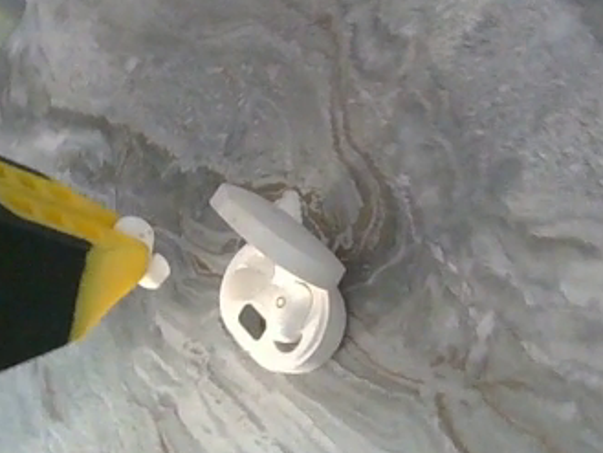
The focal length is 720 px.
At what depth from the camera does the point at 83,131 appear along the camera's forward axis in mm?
438

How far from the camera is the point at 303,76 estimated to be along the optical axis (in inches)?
12.69

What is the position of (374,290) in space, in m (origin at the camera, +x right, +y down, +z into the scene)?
(0.026, 0.023, 0.261)

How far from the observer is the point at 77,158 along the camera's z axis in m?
0.431

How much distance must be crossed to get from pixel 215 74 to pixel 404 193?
14.5 cm

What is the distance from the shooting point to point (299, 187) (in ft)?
0.991

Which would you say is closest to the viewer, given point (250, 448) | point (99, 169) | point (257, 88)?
point (250, 448)

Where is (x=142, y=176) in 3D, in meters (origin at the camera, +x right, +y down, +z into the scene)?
(-0.085, -0.026, 0.380)

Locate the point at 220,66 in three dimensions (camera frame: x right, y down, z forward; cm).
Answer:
(-4.1, -8.2, 36.6)

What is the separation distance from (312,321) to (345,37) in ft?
0.434

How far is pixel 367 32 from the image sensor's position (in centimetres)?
30.5

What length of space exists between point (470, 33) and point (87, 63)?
11.16 inches

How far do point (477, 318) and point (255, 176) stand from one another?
129 mm

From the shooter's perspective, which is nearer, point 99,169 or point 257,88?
point 257,88

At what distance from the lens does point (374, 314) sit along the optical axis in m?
0.257

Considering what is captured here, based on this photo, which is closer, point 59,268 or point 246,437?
point 59,268

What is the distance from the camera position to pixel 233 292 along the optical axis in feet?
0.919

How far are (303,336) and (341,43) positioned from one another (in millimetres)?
135

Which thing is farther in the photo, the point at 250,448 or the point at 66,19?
the point at 66,19

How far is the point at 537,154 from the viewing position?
0.773 ft

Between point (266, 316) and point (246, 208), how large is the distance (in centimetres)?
4.8

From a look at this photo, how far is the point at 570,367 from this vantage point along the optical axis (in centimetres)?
20.8

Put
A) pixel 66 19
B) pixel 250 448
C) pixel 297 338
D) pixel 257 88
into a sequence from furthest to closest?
pixel 66 19
pixel 257 88
pixel 250 448
pixel 297 338
